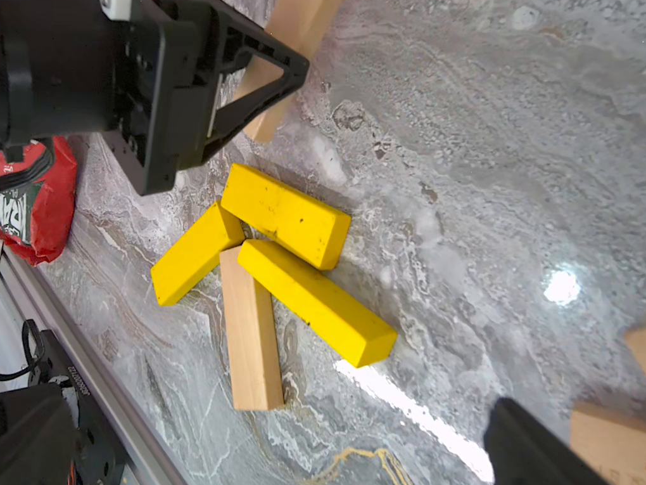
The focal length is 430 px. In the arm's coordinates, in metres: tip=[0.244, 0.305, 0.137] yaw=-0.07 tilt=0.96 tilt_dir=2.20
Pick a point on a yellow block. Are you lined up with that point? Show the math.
Yellow block: pixel (352, 329)
Spot straight below the gripper: (470, 357)
Gap right in the picture ≈ -0.041 m
Gap up in the picture ≈ 0.009 m
Picture right, in the arm's axes = (cos(yaw), sin(yaw)) = (cos(-0.07), sin(-0.07)) = (0.998, -0.070)
Picture up, in the arm's axes = (-sin(yaw), cos(yaw)) = (0.070, 0.998)
Move = gap right × picture right + gap up × picture up = -0.041 × (0.998, -0.070) + 0.009 × (0.070, 0.998) = (-0.040, 0.012) m
Goal = tip + move = (0.244, 0.305) + (-0.040, 0.012) = (0.204, 0.317) m
Length of the move = √((-0.040)² + 0.012²) = 0.042 m
Lined up (within 0.02 m)? 0.042 ≥ 0.02, so no
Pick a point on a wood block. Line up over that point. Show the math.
Wood block: pixel (255, 369)
Spot straight below the gripper: (470, 357)
Gap right in the picture ≈ -0.119 m
Gap up in the picture ≈ -0.018 m
Picture right, in the arm's axes = (cos(yaw), sin(yaw)) = (cos(-0.07), sin(-0.07)) = (0.998, -0.070)
Picture up, in the arm's axes = (-sin(yaw), cos(yaw)) = (0.070, 0.998)
Move = gap right × picture right + gap up × picture up = -0.119 × (0.998, -0.070) + (-0.018) × (0.070, 0.998) = (-0.120, -0.010) m
Goal = tip + move = (0.244, 0.305) + (-0.120, -0.010) = (0.124, 0.295) m
Length of the move = √((-0.120)² + (-0.010)²) = 0.120 m
Lined up already (within 0.02 m)? 0.120 ≥ 0.02, so no
